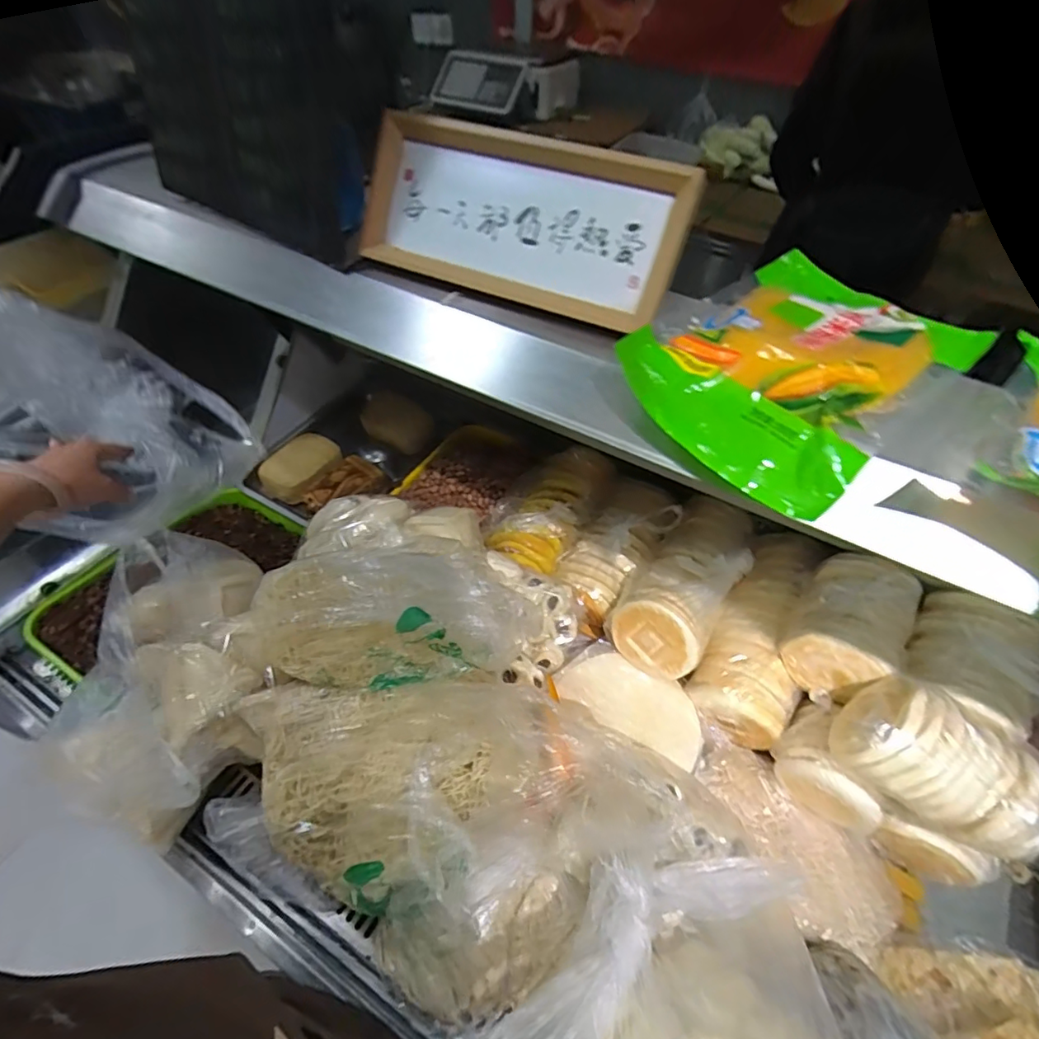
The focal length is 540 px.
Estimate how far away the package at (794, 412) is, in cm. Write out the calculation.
Opposite edges: (618, 357), (995, 335)
Real size ~ 28.3 cm
Size in the image = sqrt((995 - 618)**2 + (357 - 335)**2) = 378 px
Depth = focal length * real size / size in the image = 540 * 28.3 / 378 = 40.4 cm
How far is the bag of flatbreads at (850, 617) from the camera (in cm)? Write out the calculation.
Opposite edges: (880, 558), (816, 699)
Real size ~ 21.8 cm
Size in the image = sqrt((880 - 816)**2 + (699 - 558)**2) = 155 px
Depth = focal length * real size / size in the image = 540 * 21.8 / 155 = 75.9 cm
